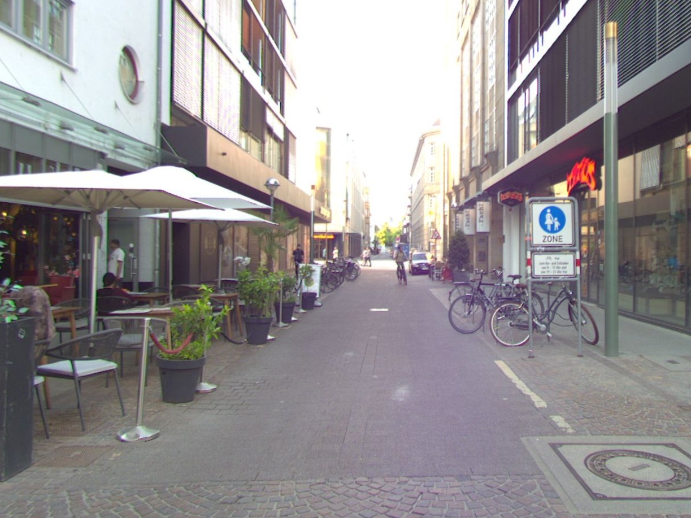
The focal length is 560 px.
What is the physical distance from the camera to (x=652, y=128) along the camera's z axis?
10.5 meters

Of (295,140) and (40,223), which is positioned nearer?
(40,223)

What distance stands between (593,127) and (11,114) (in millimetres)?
10413

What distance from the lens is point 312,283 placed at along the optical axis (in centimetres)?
1623

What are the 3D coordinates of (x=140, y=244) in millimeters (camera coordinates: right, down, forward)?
(-5144, -368, 15060)

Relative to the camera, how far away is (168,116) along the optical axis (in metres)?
15.7

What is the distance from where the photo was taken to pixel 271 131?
2839 centimetres

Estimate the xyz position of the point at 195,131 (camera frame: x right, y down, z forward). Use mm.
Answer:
(-3883, -3244, 15205)

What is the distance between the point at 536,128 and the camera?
18.2m

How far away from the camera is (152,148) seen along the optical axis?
1290cm

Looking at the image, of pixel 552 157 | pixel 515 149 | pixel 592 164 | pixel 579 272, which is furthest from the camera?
pixel 515 149

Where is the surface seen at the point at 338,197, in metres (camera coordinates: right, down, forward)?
(-0.70, -7.54, 71.99)

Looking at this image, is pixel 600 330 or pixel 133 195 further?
pixel 600 330

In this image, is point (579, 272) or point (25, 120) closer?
point (579, 272)

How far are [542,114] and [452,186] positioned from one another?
27494 millimetres

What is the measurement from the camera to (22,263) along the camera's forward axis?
49.6 ft

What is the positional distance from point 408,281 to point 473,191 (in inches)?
248

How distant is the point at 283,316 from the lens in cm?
1217

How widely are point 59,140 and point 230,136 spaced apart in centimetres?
1051

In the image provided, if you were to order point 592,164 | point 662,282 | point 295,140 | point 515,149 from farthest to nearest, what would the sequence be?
point 295,140
point 515,149
point 592,164
point 662,282

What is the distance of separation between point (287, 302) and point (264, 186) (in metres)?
6.40

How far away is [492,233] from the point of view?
25.9m

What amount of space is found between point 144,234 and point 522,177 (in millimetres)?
11677
